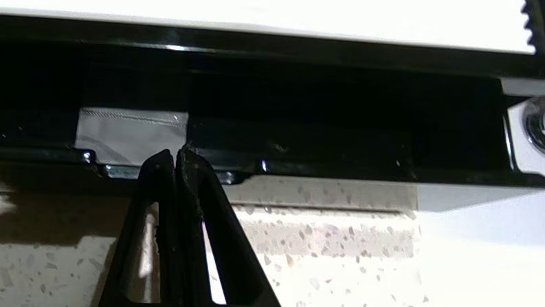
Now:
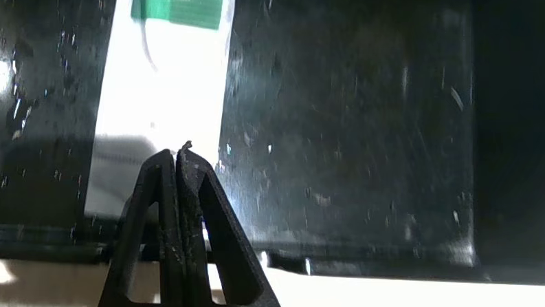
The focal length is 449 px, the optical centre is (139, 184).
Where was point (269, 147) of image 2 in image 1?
out of view
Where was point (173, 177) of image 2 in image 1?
on the gripper
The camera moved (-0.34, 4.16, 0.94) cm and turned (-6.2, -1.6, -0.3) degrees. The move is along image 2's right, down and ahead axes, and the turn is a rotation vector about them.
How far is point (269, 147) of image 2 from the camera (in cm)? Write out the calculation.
Same point in image 1: out of view, so can't triangulate
Depth by eye ≈ 15.1 cm
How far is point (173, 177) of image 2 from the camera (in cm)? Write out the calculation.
Same point in image 1: it moves with the camera, so can't triangulate
Depth by eye ≈ 12.3 cm
